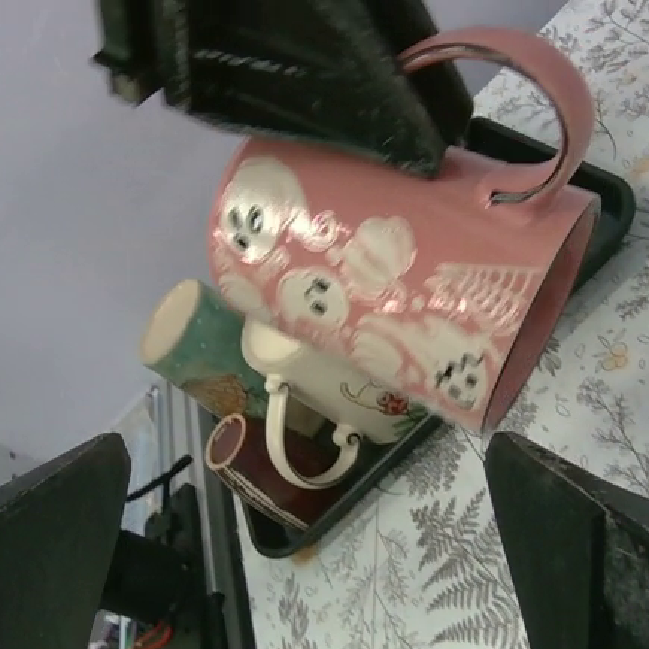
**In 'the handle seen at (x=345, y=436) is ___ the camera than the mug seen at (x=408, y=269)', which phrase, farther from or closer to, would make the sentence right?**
farther from

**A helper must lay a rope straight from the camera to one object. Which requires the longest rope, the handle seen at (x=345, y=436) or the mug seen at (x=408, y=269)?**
the handle

